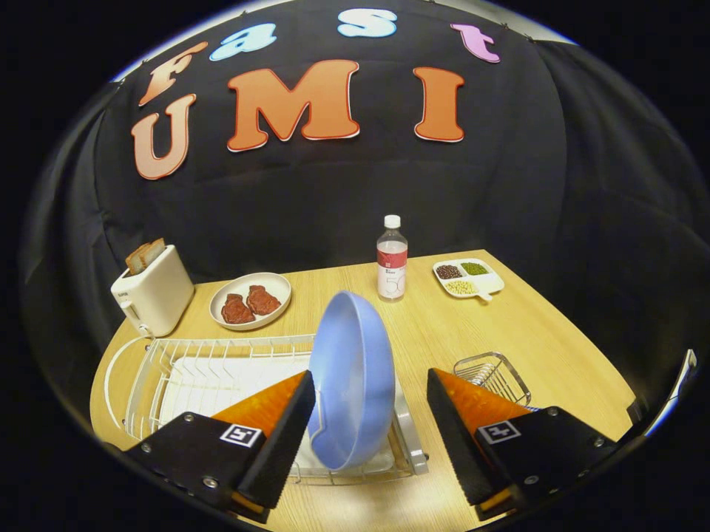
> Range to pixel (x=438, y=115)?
about 50.7 centimeters
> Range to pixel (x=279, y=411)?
about 8.8 centimeters
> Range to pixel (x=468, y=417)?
about 7.7 centimeters
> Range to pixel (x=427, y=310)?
about 45.7 centimeters
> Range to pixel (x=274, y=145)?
about 51.6 centimeters
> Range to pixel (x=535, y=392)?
about 23.2 centimeters
